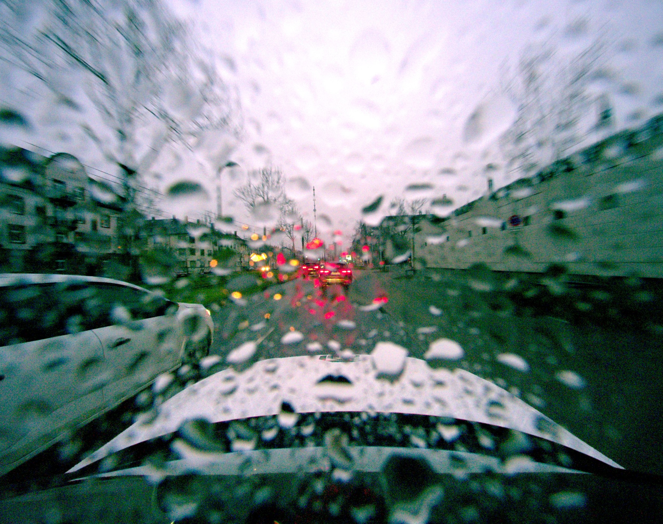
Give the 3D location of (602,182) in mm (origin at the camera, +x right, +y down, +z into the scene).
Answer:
(12326, -3552, 11495)

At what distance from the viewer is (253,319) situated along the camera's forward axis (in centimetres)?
663

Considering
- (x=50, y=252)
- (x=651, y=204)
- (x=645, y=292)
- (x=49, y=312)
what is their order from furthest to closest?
(x=50, y=252)
(x=651, y=204)
(x=645, y=292)
(x=49, y=312)

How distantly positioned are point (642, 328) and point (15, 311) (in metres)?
8.09

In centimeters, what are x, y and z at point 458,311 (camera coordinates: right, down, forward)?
(327, 134, 662)

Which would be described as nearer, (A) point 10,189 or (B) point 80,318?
(B) point 80,318

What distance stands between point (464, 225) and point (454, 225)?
224cm

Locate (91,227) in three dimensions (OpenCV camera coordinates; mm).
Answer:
(-37100, -4924, 37554)

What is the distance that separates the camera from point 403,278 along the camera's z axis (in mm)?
18227

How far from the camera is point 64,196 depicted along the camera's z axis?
34362 mm

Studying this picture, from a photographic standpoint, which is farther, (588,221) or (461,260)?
(461,260)

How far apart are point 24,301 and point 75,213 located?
49375 millimetres

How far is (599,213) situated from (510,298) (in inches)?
346

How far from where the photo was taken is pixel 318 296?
42.5ft

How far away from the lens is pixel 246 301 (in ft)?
33.9

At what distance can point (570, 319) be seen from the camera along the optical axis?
17.0 feet

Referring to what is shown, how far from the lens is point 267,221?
20.2 meters

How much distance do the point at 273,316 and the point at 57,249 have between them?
142 ft

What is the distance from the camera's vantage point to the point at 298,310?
26.1ft

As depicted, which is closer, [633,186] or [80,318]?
[80,318]

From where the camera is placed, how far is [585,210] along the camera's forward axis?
484 inches

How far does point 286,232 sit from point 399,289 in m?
23.2

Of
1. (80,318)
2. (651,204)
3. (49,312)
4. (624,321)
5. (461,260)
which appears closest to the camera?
(49,312)
